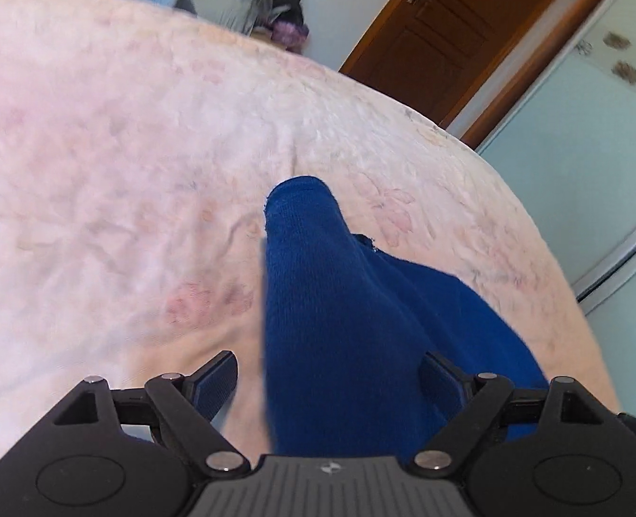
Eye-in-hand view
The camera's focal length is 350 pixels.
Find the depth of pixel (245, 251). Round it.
~9 in.
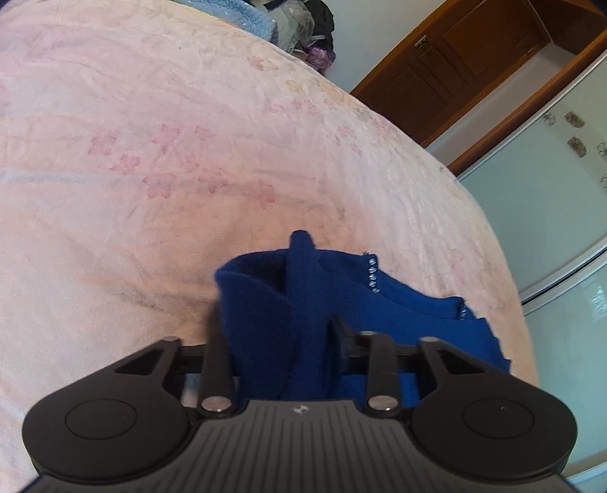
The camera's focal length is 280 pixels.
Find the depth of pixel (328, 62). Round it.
~62 in.
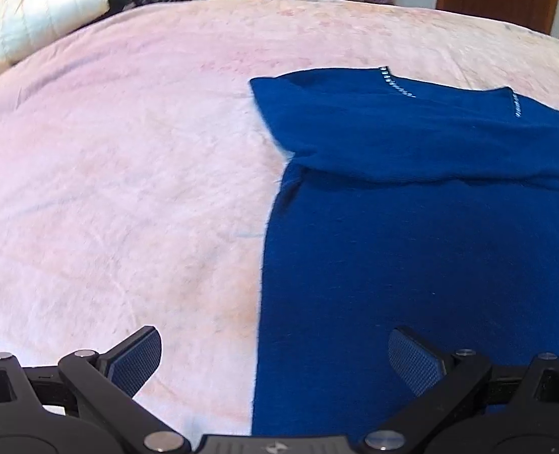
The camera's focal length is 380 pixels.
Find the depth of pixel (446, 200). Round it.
~11 in.
